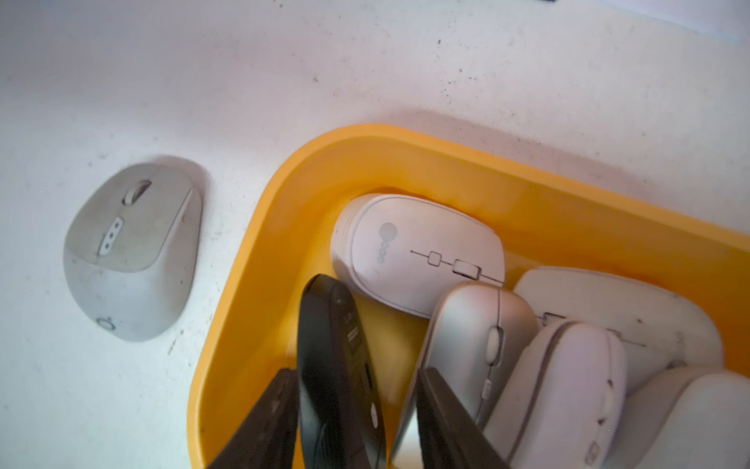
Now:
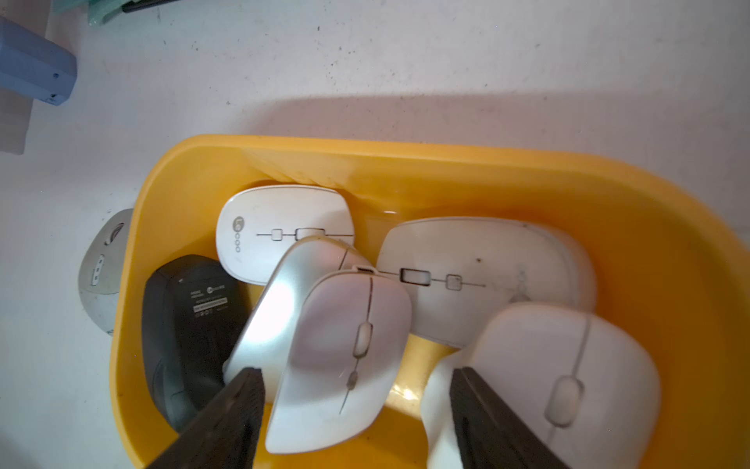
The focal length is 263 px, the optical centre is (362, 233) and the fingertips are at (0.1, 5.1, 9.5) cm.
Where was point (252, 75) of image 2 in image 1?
[352, 61]
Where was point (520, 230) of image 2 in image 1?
[672, 299]
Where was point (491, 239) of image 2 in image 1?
[648, 303]
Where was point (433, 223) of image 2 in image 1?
[582, 275]
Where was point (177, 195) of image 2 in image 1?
[305, 182]
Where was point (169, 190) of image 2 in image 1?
[303, 175]
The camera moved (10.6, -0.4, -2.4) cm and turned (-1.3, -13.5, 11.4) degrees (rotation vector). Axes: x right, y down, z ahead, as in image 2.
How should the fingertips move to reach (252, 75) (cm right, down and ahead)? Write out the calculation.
In image 1: (352, 61)
Lens distortion: small
Corrected for the turn = (352, 61) rotated by (1.3, 13.5, -11.4) degrees = (379, 51)
Shift in x = 379 - 252 = 127 px
Pixels from centre = 379 - 362 = 17 px
Depth = (focal length · move right - pixels from centre · move ahead) / shift = (263 · 10.6 - 17 · (-2.4)) / 127 = (2787.8 - (-40.8)) / 127 = 2828.6 / 127 = 22.3 cm
Right of the camera ≈ -9.3 cm
Down from the camera ≈ -12.5 cm
Offset = (right, down, depth) - fingertips = (-9.3, -12.5, 22.3) - (0.1, 5.1, 9.5) = (-9.4, -17.6, 12.8) cm
Between the fingers? no
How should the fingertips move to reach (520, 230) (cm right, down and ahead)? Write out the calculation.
In image 1: (672, 299)
Lens distortion: small
Corrected for the turn = (672, 299) rotated by (1.3, 13.5, -11.4) degrees = (892, 223)
Shift in x = 892 - 520 = 372 px
Pixels from centre = 892 - 362 = 530 px
Depth = (focal length · move right - pixels from centre · move ahead) / shift = (263 · 10.6 - 530 · (-2.4)) / 372 = (2787.8 - (-1272)) / 372 = 4059.8 / 372 = 10.9 cm
Right of the camera = (x - centre x) · depth / focal length = (520 - 362) · 10.9 / 263 = 6.5 cm
Down from the camera = (y - centre y) · depth / focal length = (230 - 233) · 10.9 / 263 = -0.1 cm
Offset = (right, down, depth) - fingertips = (6.5, -0.1, 10.9) - (0.1, 5.1, 9.5) = (6.4, -5.2, 1.4) cm
Between the fingers? no
